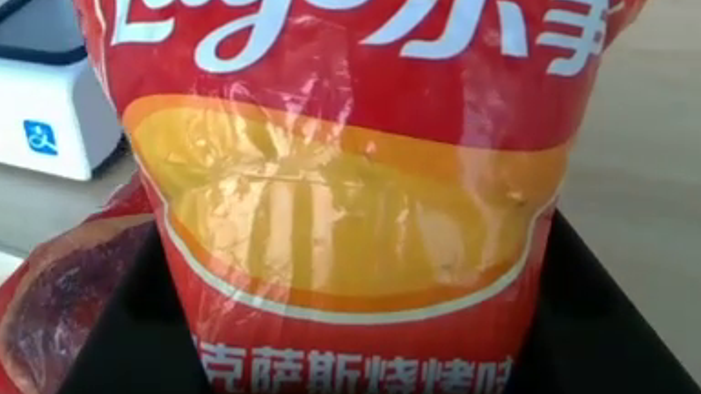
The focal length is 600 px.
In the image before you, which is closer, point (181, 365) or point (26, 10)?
point (181, 365)

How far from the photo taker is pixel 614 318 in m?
0.081

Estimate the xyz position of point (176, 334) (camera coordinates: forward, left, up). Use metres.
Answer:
(0.077, 0.022, -0.018)

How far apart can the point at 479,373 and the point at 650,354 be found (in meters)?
0.021

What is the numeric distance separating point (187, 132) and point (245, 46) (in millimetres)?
12

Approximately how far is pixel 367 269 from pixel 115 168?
258 millimetres

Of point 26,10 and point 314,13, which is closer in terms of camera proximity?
point 314,13

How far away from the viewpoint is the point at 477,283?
71 mm

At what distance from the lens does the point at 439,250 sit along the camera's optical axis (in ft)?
0.222

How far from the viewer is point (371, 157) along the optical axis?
6.3cm

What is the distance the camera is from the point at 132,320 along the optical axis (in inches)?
3.09

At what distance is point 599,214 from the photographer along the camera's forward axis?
24.8cm

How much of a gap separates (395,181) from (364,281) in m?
0.012

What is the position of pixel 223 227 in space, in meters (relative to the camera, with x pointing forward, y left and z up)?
(0.066, 0.014, -0.003)

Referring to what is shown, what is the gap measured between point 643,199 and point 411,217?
219 millimetres

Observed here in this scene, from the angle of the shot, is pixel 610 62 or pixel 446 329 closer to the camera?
pixel 446 329

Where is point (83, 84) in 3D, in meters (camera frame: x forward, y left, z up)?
(0.268, 0.124, 0.052)

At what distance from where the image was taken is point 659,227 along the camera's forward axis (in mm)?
242

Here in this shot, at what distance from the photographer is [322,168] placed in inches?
2.49

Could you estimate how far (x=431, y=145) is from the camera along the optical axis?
6.4 centimetres

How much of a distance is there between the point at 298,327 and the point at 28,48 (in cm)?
27.4
